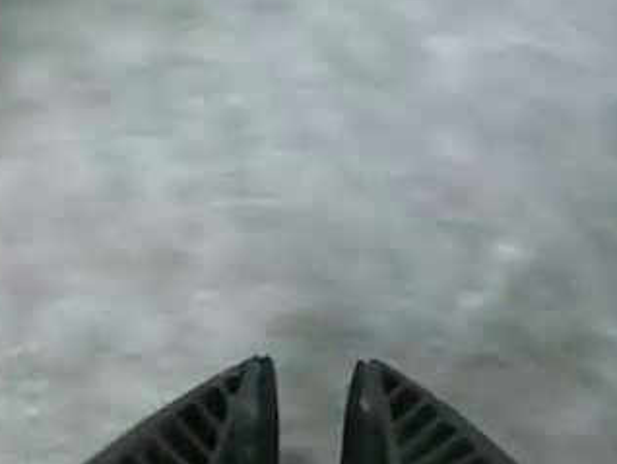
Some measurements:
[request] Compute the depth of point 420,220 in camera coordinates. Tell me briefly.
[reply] The camera is 13.7 cm from point 420,220.
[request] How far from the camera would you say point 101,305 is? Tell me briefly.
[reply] About 13.6 cm.
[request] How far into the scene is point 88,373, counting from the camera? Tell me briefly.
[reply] Close to 13.5 cm.
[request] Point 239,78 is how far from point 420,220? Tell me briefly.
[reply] Straight line: 3.6 cm.
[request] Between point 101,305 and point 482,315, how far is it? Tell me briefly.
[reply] Best guess: 5.9 cm.
